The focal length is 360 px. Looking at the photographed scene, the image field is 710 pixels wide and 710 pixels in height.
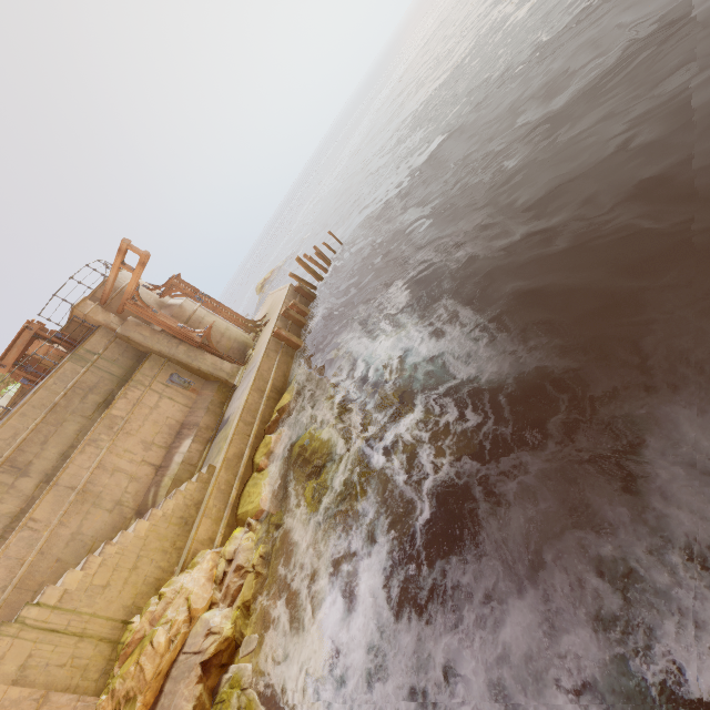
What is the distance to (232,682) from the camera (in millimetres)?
7098

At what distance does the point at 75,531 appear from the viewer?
10.4m

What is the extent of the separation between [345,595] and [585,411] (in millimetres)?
5299

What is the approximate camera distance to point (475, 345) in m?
7.82

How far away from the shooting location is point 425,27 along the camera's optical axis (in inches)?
2963

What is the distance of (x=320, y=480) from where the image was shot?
9.45 m

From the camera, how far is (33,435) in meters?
11.2

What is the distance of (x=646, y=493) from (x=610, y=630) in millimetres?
1528

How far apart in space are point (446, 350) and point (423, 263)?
5.58 m

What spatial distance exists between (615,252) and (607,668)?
624 centimetres

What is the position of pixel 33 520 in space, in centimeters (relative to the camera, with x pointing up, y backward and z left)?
(-463, -991, 897)

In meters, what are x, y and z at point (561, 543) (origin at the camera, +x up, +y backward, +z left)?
(-2.42, -4.57, -2.66)

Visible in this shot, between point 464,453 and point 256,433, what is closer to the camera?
point 464,453

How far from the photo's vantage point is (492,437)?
6145mm

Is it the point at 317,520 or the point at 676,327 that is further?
the point at 317,520

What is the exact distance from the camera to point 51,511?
33.7 feet

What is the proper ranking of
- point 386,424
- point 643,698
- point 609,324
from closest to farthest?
point 643,698 → point 609,324 → point 386,424

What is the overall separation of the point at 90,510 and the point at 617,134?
17.4 meters

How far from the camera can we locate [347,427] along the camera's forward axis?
1006 cm

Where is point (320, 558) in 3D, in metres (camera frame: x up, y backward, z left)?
(-4.38, -7.64, 0.75)

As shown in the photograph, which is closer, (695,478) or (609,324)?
(695,478)

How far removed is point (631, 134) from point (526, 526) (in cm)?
857

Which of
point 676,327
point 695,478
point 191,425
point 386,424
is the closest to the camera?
point 695,478
